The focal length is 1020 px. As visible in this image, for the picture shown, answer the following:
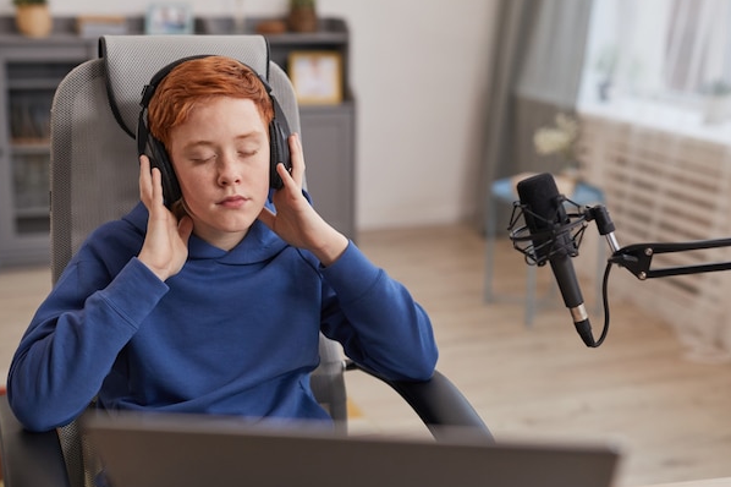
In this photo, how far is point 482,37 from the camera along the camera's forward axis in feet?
15.6

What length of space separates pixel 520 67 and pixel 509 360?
1.75m

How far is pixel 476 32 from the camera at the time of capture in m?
4.74

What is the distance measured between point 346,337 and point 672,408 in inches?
65.9

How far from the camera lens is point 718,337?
11.0 feet

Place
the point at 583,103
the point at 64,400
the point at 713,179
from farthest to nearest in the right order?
the point at 583,103 → the point at 713,179 → the point at 64,400

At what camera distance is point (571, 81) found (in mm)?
4114

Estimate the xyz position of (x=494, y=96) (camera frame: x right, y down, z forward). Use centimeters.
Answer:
(60, -68, 471)

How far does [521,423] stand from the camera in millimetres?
2790

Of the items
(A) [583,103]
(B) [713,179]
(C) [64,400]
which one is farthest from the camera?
(A) [583,103]

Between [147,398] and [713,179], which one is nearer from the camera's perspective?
[147,398]

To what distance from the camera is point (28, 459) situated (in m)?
1.24

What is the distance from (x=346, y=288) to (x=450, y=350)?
1.95 meters

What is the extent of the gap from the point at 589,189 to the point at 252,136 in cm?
240

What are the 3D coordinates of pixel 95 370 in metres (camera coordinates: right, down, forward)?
(-0.34, 0.16, 1.28)

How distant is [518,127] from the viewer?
14.9 ft

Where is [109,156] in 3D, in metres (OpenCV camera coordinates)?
(-0.40, -0.14, 1.58)

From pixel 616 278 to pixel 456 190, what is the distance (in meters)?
1.24

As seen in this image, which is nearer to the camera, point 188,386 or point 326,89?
point 188,386

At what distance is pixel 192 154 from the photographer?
134 centimetres

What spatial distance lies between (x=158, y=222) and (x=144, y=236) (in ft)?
0.35

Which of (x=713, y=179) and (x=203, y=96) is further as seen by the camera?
(x=713, y=179)

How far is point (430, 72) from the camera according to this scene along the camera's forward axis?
15.5 feet
